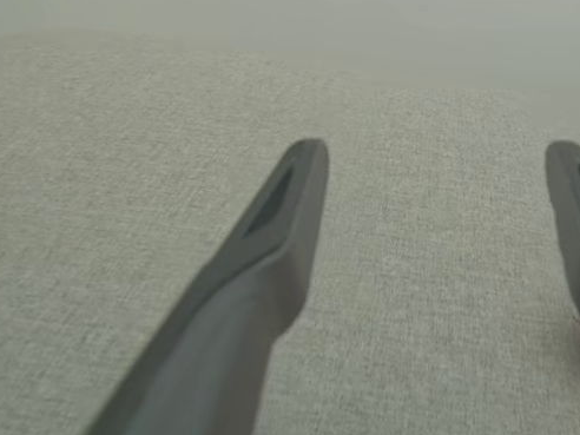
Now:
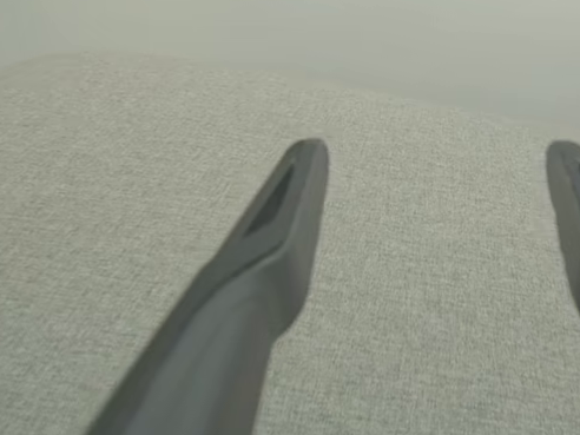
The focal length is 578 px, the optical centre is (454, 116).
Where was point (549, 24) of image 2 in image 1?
out of view
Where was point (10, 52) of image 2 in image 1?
out of view
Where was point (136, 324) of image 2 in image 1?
[65, 384]
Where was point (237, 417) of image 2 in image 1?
on the gripper
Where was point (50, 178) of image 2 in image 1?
out of view
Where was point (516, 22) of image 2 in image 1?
out of view
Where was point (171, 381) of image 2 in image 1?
on the gripper
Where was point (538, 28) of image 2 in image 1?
out of view
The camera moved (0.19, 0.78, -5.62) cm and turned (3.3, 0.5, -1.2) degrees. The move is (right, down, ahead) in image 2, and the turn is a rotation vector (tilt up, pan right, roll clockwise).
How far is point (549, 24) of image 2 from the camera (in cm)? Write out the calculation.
Match in image 1: out of view, so can't triangulate
Depth ~ 71.0 cm
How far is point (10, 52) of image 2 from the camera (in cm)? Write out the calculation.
Match in image 1: out of view, so can't triangulate
Depth ~ 79.6 cm
